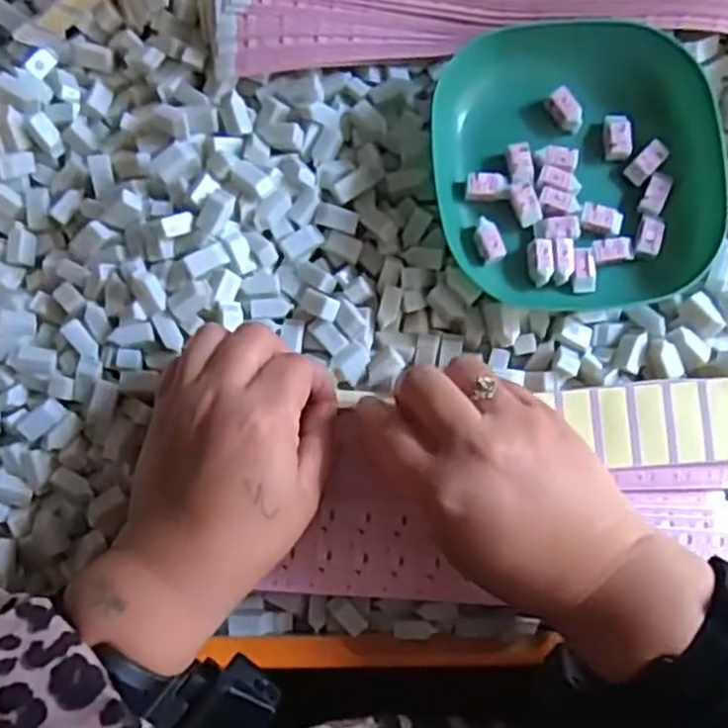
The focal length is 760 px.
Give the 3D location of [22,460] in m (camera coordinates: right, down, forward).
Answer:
(-0.161, 0.049, 0.356)

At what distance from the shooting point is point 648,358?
1.222 feet

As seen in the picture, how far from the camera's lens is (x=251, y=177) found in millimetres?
380

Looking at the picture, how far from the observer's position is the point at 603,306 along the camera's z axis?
0.378 meters

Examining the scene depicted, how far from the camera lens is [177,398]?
316mm

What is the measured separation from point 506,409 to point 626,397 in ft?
0.290

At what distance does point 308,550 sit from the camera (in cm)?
34.8

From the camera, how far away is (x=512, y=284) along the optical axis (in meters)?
0.381

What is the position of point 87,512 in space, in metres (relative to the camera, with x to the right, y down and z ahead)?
(-0.131, 0.074, 0.355)

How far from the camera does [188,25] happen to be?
0.417 meters

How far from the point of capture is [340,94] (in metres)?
0.410

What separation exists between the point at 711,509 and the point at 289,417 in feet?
0.686

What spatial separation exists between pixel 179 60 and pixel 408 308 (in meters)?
0.172

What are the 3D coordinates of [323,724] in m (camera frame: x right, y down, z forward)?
(-0.018, 0.163, 0.320)

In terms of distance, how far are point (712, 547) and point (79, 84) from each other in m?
0.400

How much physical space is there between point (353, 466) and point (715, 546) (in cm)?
17.7

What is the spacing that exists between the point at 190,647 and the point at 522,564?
134 millimetres

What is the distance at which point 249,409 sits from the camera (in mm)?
298
